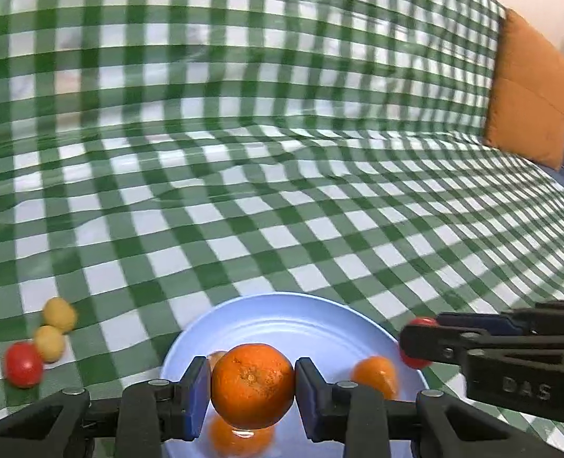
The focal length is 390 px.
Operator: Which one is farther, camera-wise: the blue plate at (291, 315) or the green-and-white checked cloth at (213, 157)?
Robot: As for the blue plate at (291, 315) and the green-and-white checked cloth at (213, 157), the farther away is the green-and-white checked cloth.
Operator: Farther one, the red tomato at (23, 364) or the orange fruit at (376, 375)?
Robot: For the red tomato at (23, 364) versus the orange fruit at (376, 375), the deeper object is the orange fruit.
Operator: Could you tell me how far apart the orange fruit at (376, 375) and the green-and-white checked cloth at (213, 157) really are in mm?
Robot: The Euclidean distance from the orange fruit at (376, 375) to the green-and-white checked cloth at (213, 157) measures 349mm.
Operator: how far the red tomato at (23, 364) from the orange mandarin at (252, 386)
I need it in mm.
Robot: The red tomato at (23, 364) and the orange mandarin at (252, 386) are 183mm apart.
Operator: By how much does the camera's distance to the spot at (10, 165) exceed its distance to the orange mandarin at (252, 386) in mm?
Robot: Behind the orange mandarin at (252, 386), at a greater camera distance, sits the spot at (10, 165), by 272mm.
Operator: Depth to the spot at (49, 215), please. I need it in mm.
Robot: The spot at (49, 215) sits 351mm from the camera.
